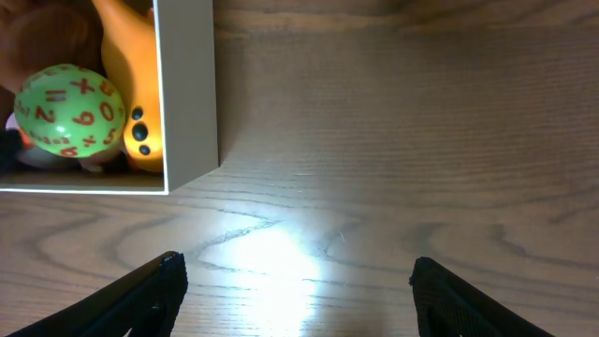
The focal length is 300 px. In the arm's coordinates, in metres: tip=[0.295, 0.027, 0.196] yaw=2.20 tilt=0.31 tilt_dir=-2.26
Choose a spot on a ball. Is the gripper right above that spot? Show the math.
Ball: at (70, 108)
Going straight down, the gripper lands at: (314, 175)
Gap right in the picture ~ -0.157 m
Gap up in the picture ~ 0.058 m
Picture right, in the arm's axes = (cos(yaw), sin(yaw)) = (cos(2.20), sin(2.20)) = (-0.589, 0.808)
Picture up, in the arm's axes = (-sin(yaw), cos(yaw)) = (-0.808, -0.589)
Move = gap right * picture right + gap up * picture up = -0.157 * (-0.589, 0.808) + 0.058 * (-0.808, -0.589) = (0.046, -0.161) m
Target = tip + move = (0.295, 0.027) + (0.046, -0.161) = (0.341, -0.134) m
Length of the move = sqrt(0.046**2 + (-0.161)**2) = 0.167 m
Lined up (within 0.02 m)? 0.167 >= 0.02, so no
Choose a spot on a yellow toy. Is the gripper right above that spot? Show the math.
Yellow toy: at (136, 94)
Going straight down, the gripper lands at: (314, 175)
Gap right in the picture ~ -0.140 m
Gap up in the picture ~ 0.072 m
Picture right, in the arm's axes = (cos(yaw), sin(yaw)) = (cos(2.20), sin(2.20)) = (-0.589, 0.808)
Picture up, in the arm's axes = (-sin(yaw), cos(yaw)) = (-0.808, -0.589)
Move = gap right * picture right + gap up * picture up = -0.140 * (-0.589, 0.808) + 0.072 * (-0.808, -0.589) = (0.024, -0.156) m
Target = tip + move = (0.295, 0.027) + (0.024, -0.156) = (0.319, -0.129) m
Length of the move = sqrt(0.024**2 + (-0.156)**2) = 0.158 m
Lined up (within 0.02 m)? 0.158 >= 0.02, so no
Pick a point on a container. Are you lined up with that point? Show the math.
Container: at (188, 85)
Going straight down, the gripper lands at: (314, 175)
Gap right in the picture ~ -0.097 m
Gap up in the picture ~ 0.078 m
Picture right, in the arm's axes = (cos(yaw), sin(yaw)) = (cos(2.20), sin(2.20)) = (-0.589, 0.808)
Picture up, in the arm's axes = (-sin(yaw), cos(yaw)) = (-0.808, -0.589)
Move = gap right * picture right + gap up * picture up = -0.097 * (-0.589, 0.808) + 0.078 * (-0.808, -0.589) = (-0.006, -0.124) m
Target = tip + move = (0.295, 0.027) + (-0.006, -0.124) = (0.289, -0.097) m
Length of the move = sqrt((-0.006)**2 + (-0.124)**2) = 0.124 m
Lined up (within 0.02 m)? 0.124 >= 0.02, so no
